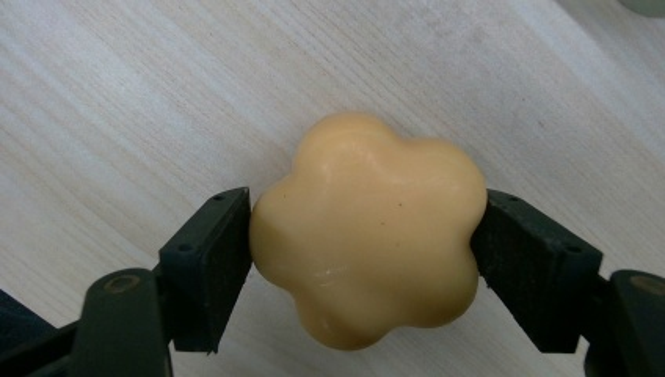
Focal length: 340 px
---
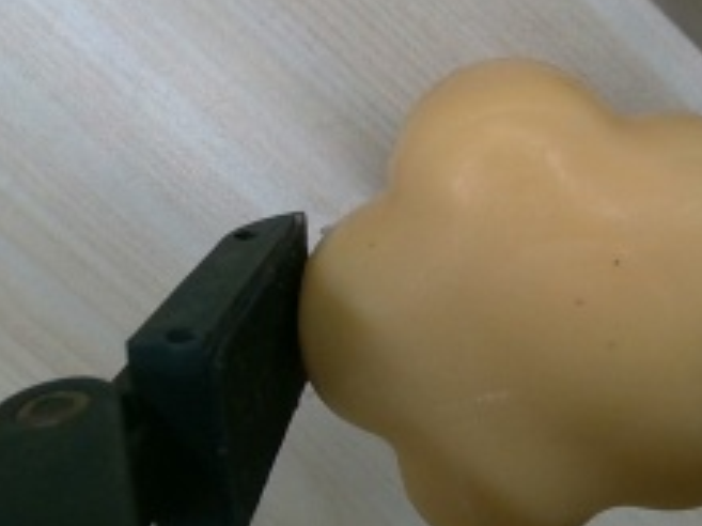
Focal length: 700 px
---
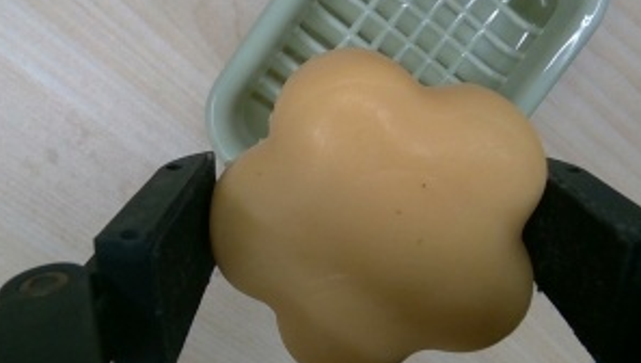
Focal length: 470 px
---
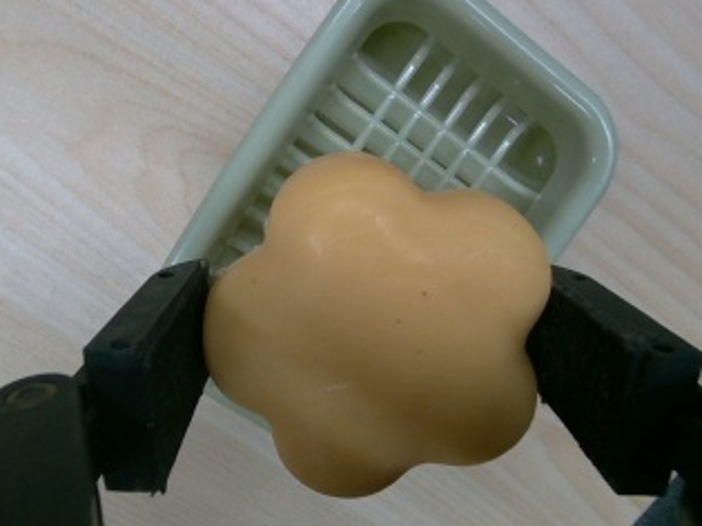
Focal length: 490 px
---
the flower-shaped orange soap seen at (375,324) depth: 70 mm
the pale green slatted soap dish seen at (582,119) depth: 131 mm
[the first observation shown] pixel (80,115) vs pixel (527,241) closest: pixel (527,241)
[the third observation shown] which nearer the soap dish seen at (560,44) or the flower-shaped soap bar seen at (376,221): the flower-shaped soap bar
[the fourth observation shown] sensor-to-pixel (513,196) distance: 149 mm
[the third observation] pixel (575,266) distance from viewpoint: 75 mm
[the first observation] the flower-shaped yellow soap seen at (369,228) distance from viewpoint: 70 mm
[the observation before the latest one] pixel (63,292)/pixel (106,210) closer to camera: pixel (63,292)
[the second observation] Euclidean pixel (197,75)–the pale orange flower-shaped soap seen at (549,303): 113 mm
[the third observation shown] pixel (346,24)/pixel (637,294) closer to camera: pixel (637,294)
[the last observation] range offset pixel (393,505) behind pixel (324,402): 105 mm
